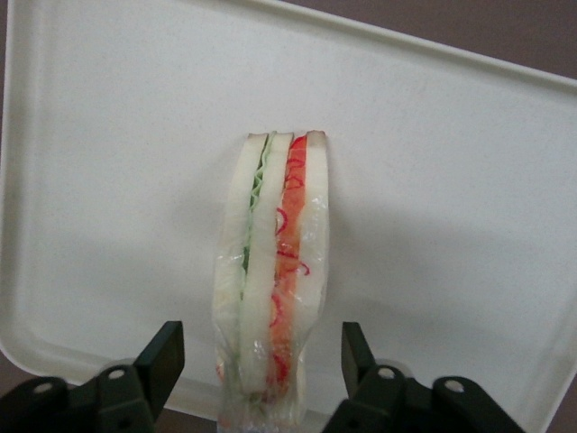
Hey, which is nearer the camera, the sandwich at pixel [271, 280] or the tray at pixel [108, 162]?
sandwich
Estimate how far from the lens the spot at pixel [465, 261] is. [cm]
21.8
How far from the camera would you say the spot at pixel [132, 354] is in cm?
24.8
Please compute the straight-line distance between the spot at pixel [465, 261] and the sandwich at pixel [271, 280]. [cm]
13.4
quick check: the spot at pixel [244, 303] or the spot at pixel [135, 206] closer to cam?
spot at pixel [244, 303]
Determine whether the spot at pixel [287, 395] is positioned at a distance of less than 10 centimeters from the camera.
No
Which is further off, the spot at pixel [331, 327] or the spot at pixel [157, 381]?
spot at pixel [331, 327]
